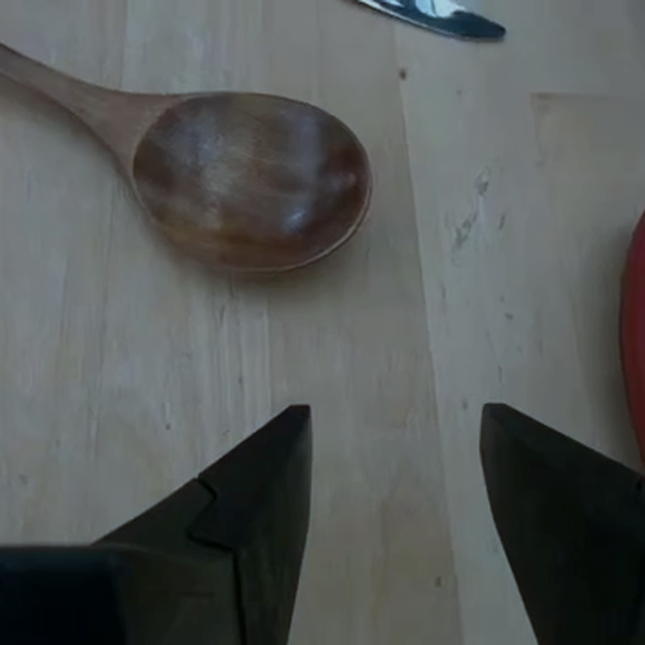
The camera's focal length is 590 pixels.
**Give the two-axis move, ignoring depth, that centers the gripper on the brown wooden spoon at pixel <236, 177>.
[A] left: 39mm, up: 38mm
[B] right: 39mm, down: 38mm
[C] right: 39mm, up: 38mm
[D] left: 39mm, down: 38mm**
A

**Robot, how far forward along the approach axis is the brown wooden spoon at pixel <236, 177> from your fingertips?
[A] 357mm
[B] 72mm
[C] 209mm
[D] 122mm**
B

